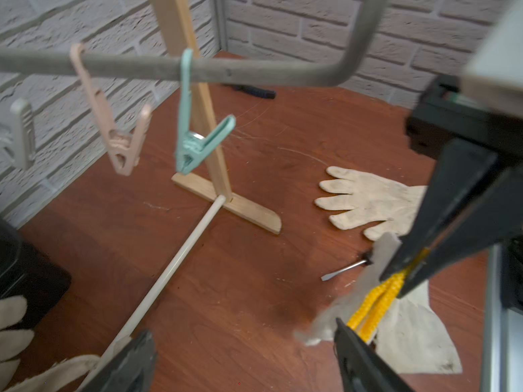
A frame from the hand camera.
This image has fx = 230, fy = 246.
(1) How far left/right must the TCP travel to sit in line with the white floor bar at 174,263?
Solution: left: 111 mm
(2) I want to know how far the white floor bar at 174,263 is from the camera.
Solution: about 346 mm
